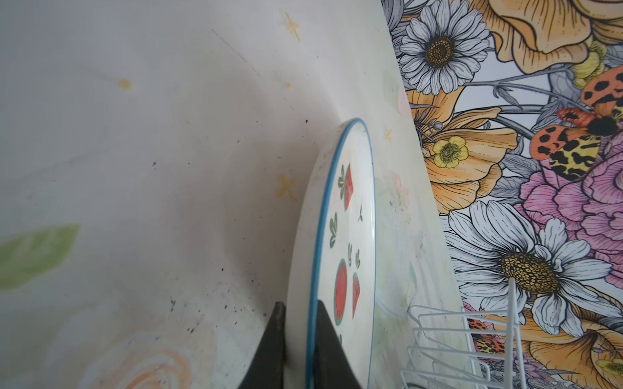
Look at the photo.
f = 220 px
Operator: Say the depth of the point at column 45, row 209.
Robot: approximately 3.3 inches
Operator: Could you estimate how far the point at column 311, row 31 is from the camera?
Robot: approximately 8.6 inches
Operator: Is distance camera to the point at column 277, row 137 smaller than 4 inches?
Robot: nope
